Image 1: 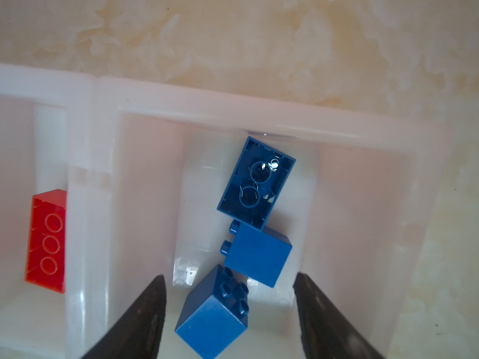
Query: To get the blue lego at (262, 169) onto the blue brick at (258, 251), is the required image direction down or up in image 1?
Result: Down.
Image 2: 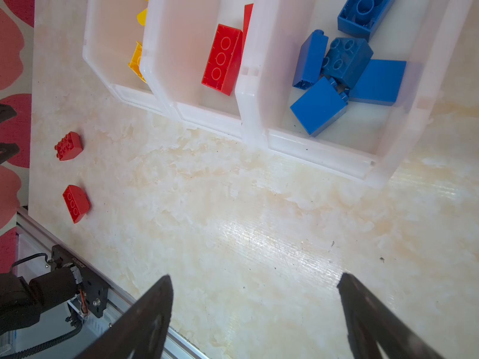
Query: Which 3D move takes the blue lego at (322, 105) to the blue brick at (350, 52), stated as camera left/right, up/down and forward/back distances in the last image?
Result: Right 2.1 centimetres, then up 3.9 centimetres, then back 0.9 centimetres.
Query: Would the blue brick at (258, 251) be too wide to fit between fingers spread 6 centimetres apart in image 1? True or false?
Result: False.
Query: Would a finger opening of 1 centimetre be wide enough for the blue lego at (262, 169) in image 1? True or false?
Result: False.
